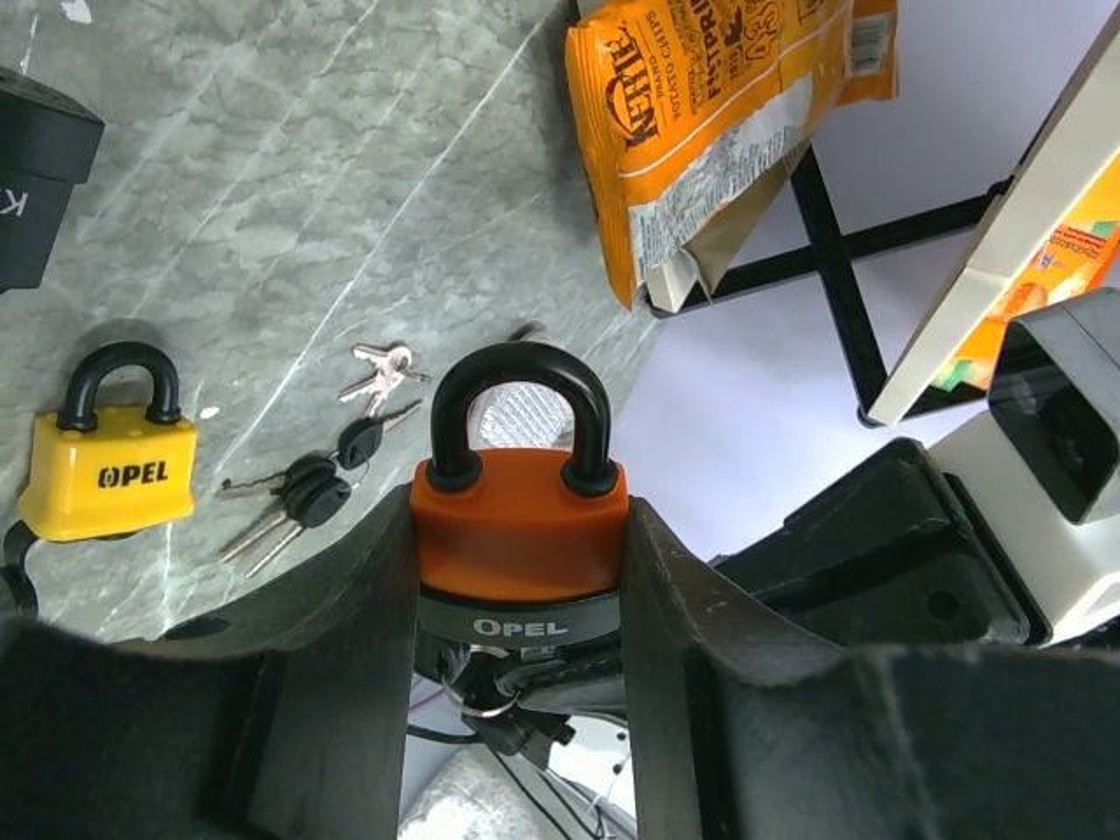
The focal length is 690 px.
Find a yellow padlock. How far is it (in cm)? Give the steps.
Location: (114, 464)
Endpoints: (107, 345), (107, 534)
Size in pixels = 534 - 345 = 189 px
True size: about 6.2 cm
Distance = focal length * true size / size in pixels = 690 * 6.2 / 189 = 22.6 cm
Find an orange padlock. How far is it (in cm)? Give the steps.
Location: (518, 525)
Endpoints: (412, 494), (627, 494)
Size in pixels = 627 - 412 = 215 px
True size: about 4.1 cm
Distance = focal length * true size / size in pixels = 690 * 4.1 / 215 = 13.2 cm
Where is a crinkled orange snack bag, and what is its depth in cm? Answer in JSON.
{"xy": [693, 91], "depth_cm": 33.5}
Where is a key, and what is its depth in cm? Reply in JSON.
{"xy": [359, 441], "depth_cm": 35.4}
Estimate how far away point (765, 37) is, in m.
0.35
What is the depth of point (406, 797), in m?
0.83
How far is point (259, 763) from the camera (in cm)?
6.1
